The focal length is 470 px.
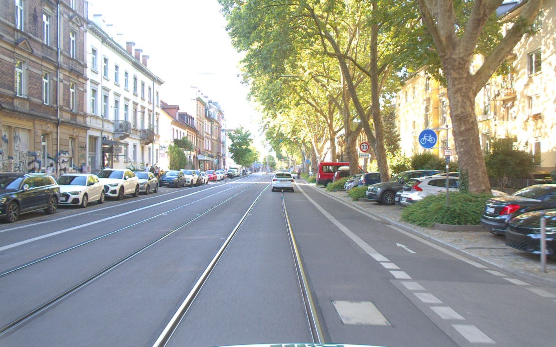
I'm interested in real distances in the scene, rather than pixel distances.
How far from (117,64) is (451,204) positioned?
1491 inches

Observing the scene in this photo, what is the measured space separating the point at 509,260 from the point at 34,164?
28.0 metres

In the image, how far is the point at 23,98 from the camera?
1088 inches

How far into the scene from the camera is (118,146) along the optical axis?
140 feet

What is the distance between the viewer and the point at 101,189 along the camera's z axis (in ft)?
75.1

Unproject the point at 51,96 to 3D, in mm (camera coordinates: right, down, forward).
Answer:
(-15267, -4703, 30965)

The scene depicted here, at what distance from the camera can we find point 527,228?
9.42 metres

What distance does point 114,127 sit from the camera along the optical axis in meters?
43.3

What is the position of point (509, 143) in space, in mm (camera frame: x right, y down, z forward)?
(13147, -1504, 27058)

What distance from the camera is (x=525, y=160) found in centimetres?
2626

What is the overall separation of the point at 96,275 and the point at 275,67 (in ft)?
56.9

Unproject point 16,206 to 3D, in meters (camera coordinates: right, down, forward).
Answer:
(-8.57, 1.10, 15.05)

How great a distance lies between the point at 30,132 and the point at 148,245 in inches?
907

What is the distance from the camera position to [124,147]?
152ft

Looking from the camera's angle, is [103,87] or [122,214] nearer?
[122,214]

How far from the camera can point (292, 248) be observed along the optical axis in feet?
30.9

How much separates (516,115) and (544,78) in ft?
12.6

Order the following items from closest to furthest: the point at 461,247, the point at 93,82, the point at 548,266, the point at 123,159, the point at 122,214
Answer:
1. the point at 548,266
2. the point at 461,247
3. the point at 122,214
4. the point at 93,82
5. the point at 123,159

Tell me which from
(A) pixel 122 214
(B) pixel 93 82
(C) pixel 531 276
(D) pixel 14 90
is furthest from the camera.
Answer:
(B) pixel 93 82

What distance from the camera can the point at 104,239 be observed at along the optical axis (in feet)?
34.7

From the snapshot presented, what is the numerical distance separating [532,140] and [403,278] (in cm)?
2927

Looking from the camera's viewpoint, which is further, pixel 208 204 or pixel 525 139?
pixel 525 139

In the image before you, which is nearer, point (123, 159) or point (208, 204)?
point (208, 204)
